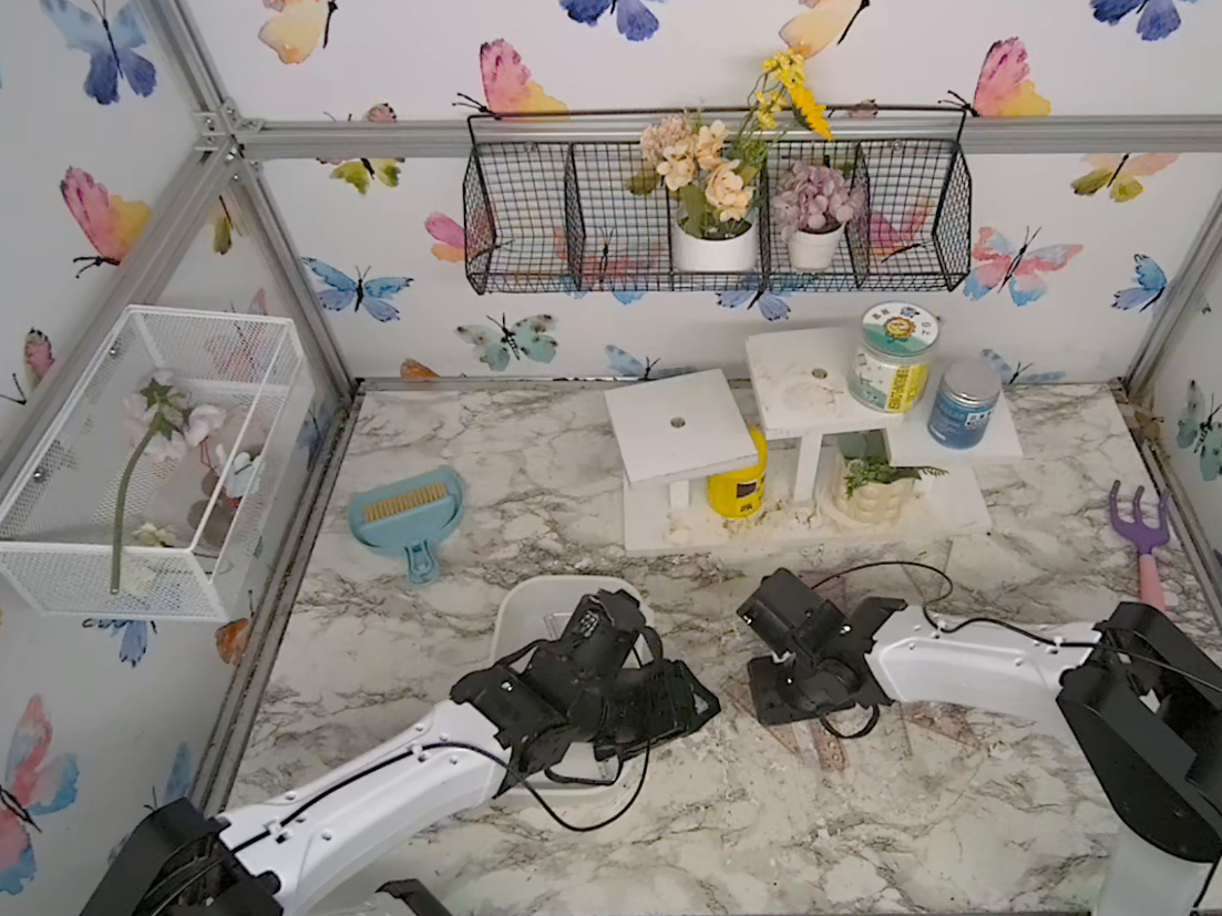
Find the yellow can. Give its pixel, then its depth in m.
(737, 494), 1.019 m
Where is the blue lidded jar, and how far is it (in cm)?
(967, 391), 89.4 cm
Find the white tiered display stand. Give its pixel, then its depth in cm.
(792, 460), 103.0 cm
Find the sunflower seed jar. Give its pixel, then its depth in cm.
(891, 376), 84.5 cm
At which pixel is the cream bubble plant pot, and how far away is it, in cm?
(874, 492), 100.4 cm
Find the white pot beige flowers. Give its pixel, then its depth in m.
(706, 239), 0.920 m
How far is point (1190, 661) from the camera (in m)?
0.510
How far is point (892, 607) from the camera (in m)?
0.682
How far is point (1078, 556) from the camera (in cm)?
105.1
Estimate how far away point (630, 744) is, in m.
0.742
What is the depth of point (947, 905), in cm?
80.0
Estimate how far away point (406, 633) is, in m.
0.983
